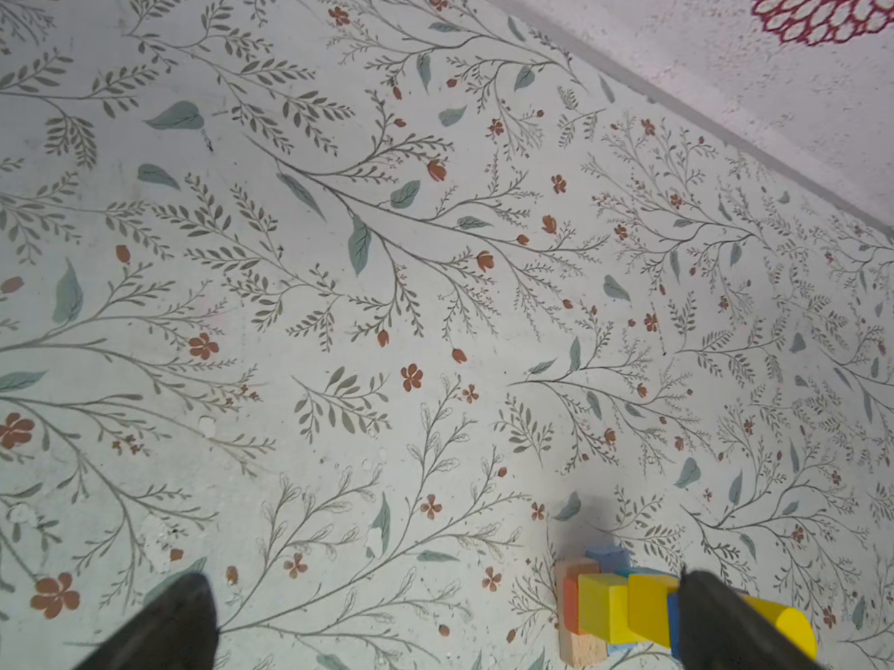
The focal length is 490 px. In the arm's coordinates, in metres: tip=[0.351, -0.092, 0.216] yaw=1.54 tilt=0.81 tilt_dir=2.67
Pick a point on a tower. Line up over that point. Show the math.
Tower: at (612, 608)
Going straight down, the gripper lands at: (290, 506)
Offset right in the picture ≈ 0.182 m
Offset up in the picture ≈ -0.057 m
Picture right, in the arm's axes = (cos(yaw), sin(yaw)) = (cos(1.54), sin(1.54)) = (0.031, 1.000)
Picture up, in the arm's axes = (-sin(yaw), cos(yaw)) = (-1.000, 0.031)
Move = offset right * picture right + offset up * picture up = 0.182 * (0.031, 1.000) + (-0.057) * (-1.000, 0.031) = (0.063, 0.180) m
New position = tip + move = (0.351, -0.092) + (0.063, 0.180) = (0.414, 0.088) m
Length of the move = sqrt(0.063^2 + 0.180^2) = 0.191 m
Lined up to begin with (within 0.02 m)? 0.191 >= 0.02, so no
